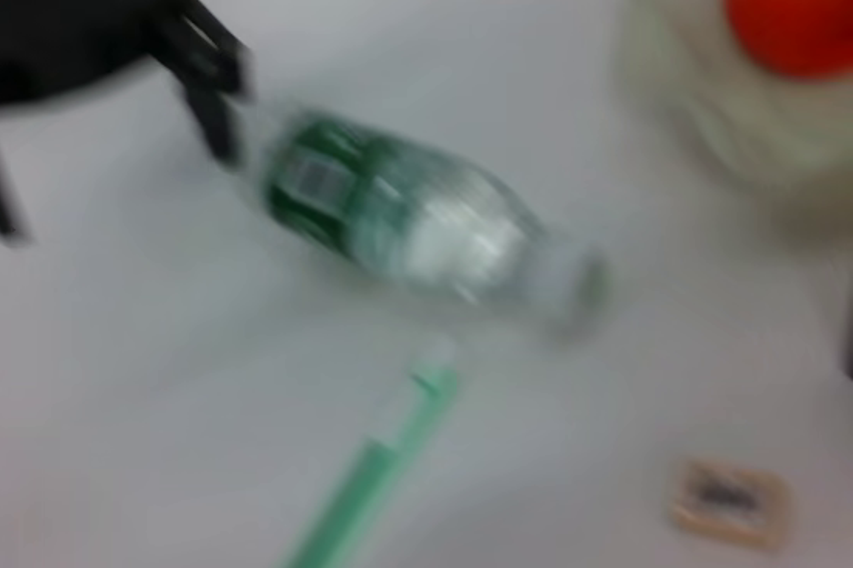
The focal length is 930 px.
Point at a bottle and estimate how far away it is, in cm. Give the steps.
Location: (404, 208)
Opposite edges: (402, 283), (445, 154)
Apparent size = √((445 − 402)² + (283 − 154)²) = 136 px
True size ≈ 5.6 cm
Distance = focal length × true size / apparent size = 930 × 5.6 / 136 = 38.3 cm
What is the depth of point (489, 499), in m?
0.34
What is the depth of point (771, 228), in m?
0.38
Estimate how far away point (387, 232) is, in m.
0.37
